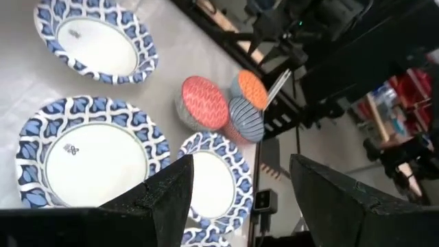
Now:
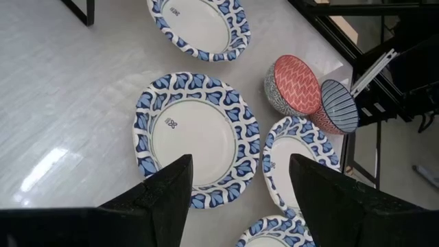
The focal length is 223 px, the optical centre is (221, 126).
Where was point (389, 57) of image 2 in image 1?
[286, 75]
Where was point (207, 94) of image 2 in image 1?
[112, 116]
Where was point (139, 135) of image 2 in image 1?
[23, 166]
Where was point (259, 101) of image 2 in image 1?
[172, 119]
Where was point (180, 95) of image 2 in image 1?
[81, 119]
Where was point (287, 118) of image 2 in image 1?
[198, 134]
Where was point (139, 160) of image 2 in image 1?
[23, 193]
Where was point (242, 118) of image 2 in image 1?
[151, 137]
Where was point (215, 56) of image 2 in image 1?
[119, 79]
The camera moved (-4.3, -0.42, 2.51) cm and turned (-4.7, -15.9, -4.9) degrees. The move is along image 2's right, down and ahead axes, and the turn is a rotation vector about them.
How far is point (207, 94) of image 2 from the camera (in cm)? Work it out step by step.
In image 1: (112, 116)
Lens distortion: small
Without the rotation = (112, 116) rotated by (4.7, 15.9, 4.9) degrees = (182, 93)
Parallax in x = 182 - 207 = -25 px
Pixels from centre = 182 - 221 = -39 px
Depth = (focal length * move right - pixels from centre * move ahead) / parallax = (223 * (-4.3) - (-39) * 2.51) / (-25) = (-958.9 - (-97.89)) / (-25) = -861.01 / (-25) = 34.4 cm
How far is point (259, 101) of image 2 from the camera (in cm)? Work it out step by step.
In image 1: (172, 119)
Lens distortion: small
Without the rotation = (172, 119) rotated by (4.7, 15.9, 4.9) degrees = (236, 99)
Parallax in x = 236 - 259 = -23 px
Pixels from centre = 236 - 221 = 15 px
Depth = (focal length * move right - pixels from centre * move ahead) / parallax = (223 * (-4.3) - 15 * 2.51) / (-23) = (-958.9 - 37.65) / (-23) = -996.55 / (-23) = 43.3 cm
